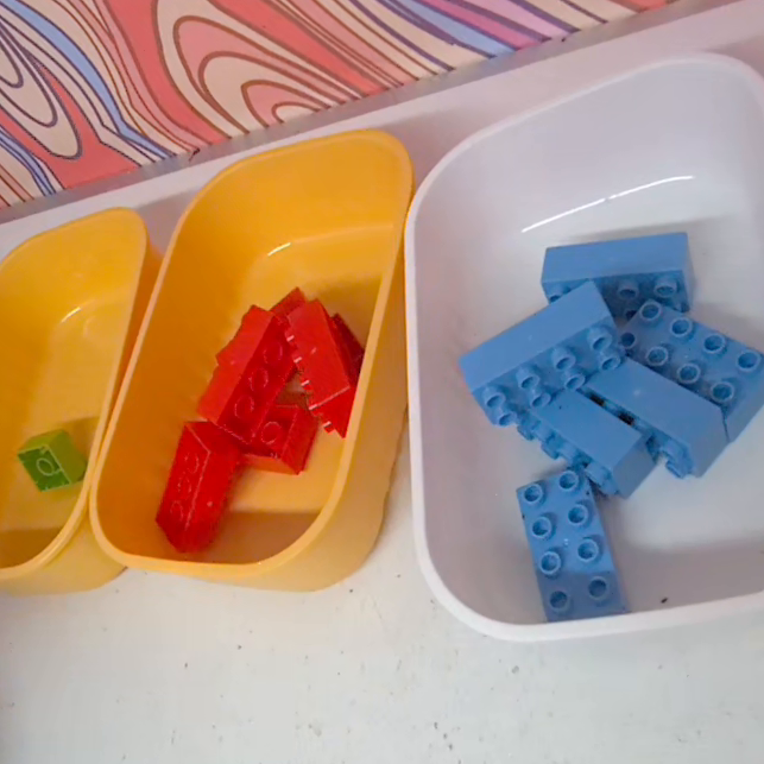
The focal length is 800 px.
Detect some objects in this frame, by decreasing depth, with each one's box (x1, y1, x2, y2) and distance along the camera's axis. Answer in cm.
yellow plastic bin: [89, 132, 415, 591]; 50.4 cm
red toy brick: [244, 399, 317, 474]; 44.4 cm
red toy brick: [156, 422, 242, 554]; 43.2 cm
red toy brick: [198, 307, 293, 442]; 42.9 cm
red toy brick: [284, 301, 362, 436]; 40.3 cm
blue toy brick: [542, 232, 693, 321]; 36.3 cm
blue toy brick: [518, 391, 655, 497]; 34.7 cm
blue toy brick: [459, 286, 623, 427]; 34.0 cm
blue toy brick: [517, 471, 629, 621]; 33.2 cm
blue toy brick: [585, 359, 728, 476]; 32.3 cm

